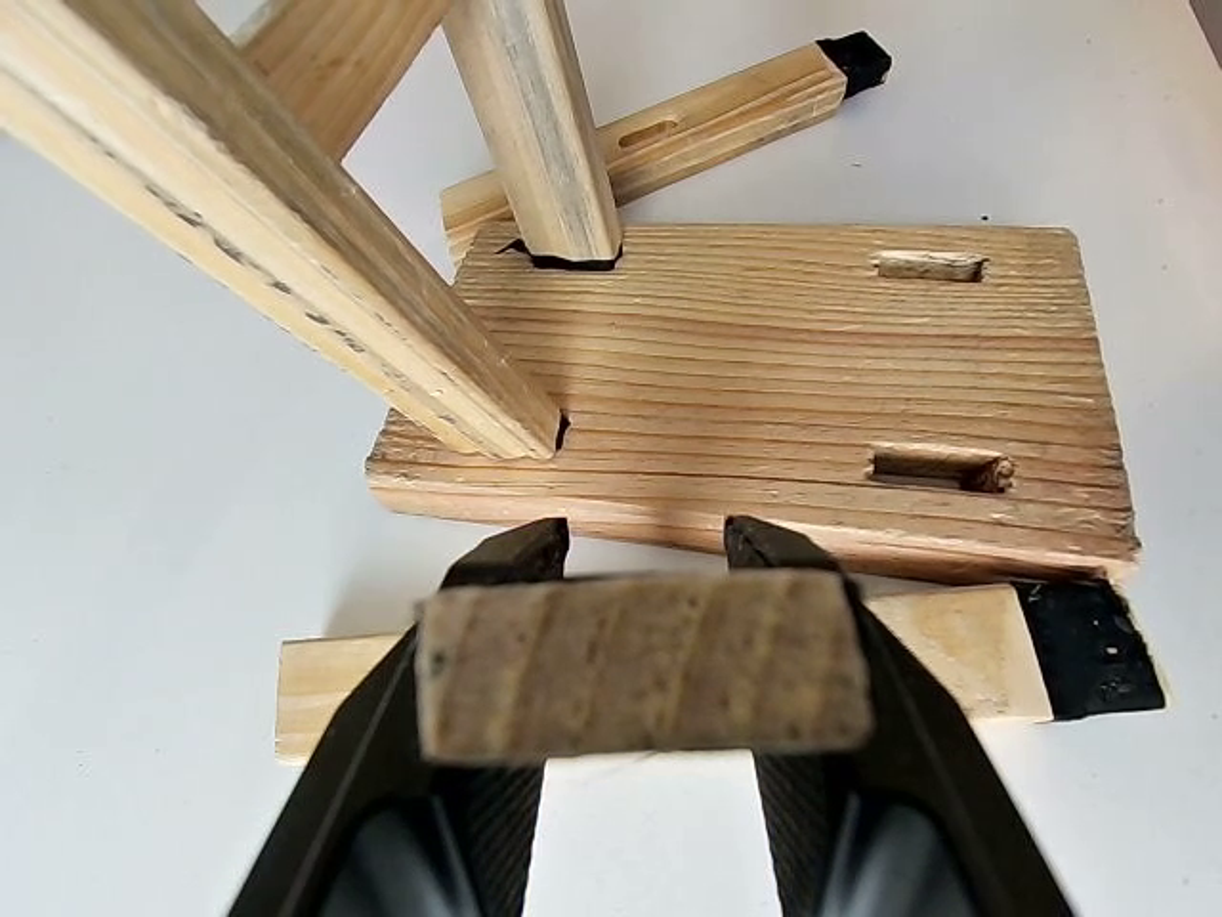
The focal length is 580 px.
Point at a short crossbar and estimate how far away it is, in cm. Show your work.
Location: (638, 663)
Opposite edges: (416, 679), (860, 657)
Apparent size = √((860 − 416)² + (679 − 657)²) = 445 px
True size ≈ 4.5 cm
Distance = focal length × true size / apparent size = 580 × 4.5 / 445 = 5.9 cm
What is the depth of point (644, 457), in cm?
17.3
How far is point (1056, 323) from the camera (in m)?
0.18
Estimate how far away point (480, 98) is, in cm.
17.1
